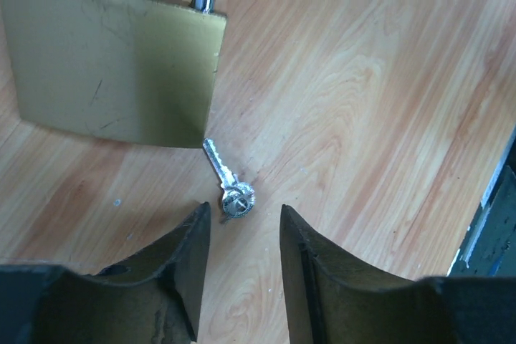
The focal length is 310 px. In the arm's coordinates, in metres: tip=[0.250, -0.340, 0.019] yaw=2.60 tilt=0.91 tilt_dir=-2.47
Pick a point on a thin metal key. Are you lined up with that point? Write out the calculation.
Thin metal key: pixel (236, 201)
Going straight down, the gripper lands at: (235, 207)
Gap right in the picture ≈ 0.001 m
Gap up in the picture ≈ 0.003 m
Picture right, in the arm's axes = (cos(yaw), sin(yaw)) = (cos(2.60), sin(2.60)) = (-0.857, 0.516)
Picture up, in the arm's axes = (-sin(yaw), cos(yaw)) = (-0.516, -0.857)
Move = gap right · picture right + gap up · picture up = 0.001 · (-0.857, 0.516) + 0.003 · (-0.516, -0.857) = (-0.002, -0.002) m
Target = tip + move = (0.250, -0.340) + (-0.002, -0.002) = (0.248, -0.342) m
Length of the move = √((-0.002)² + (-0.002)²) = 0.003 m
Lined up (within 0.02 m)? 0.003 < 0.02, so yes
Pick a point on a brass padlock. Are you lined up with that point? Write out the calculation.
Brass padlock: pixel (114, 59)
Going straight down, the gripper lands at: (235, 207)
Gap right in the picture ≈ -0.057 m
Gap up in the picture ≈ 0.062 m
Picture right, in the arm's axes = (cos(yaw), sin(yaw)) = (cos(2.60), sin(2.60)) = (-0.857, 0.516)
Picture up, in the arm's axes = (-sin(yaw), cos(yaw)) = (-0.516, -0.857)
Move = gap right · picture right + gap up · picture up = -0.057 · (-0.857, 0.516) + 0.062 · (-0.516, -0.857) = (0.017, -0.083) m
Target = tip + move = (0.250, -0.340) + (0.017, -0.083) = (0.267, -0.423) m
Length of the move = √(0.017² + (-0.083)²) = 0.085 m
Lined up (within 0.02 m)? 0.085 ≥ 0.02, so no
